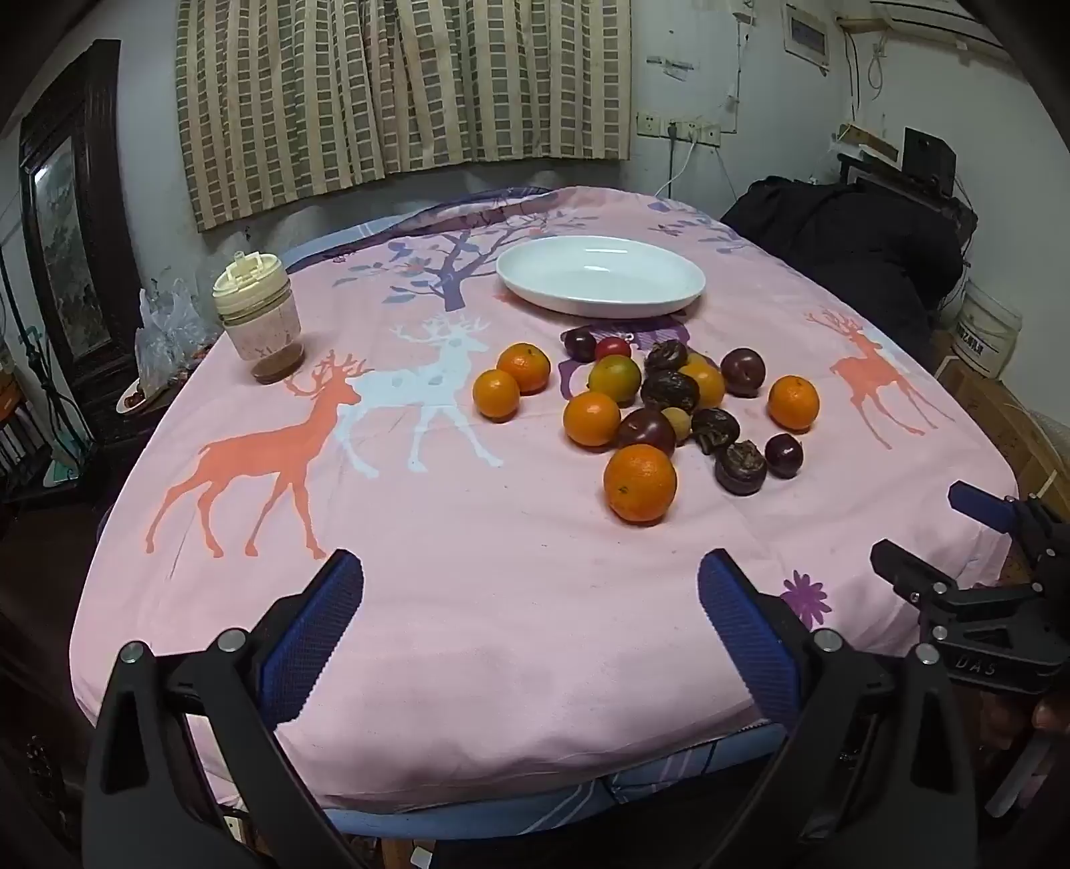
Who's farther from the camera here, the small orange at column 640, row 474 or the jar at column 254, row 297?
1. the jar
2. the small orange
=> 1. the jar
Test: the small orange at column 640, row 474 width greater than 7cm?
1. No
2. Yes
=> 1. No
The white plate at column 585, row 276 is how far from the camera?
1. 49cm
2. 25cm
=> 1. 49cm
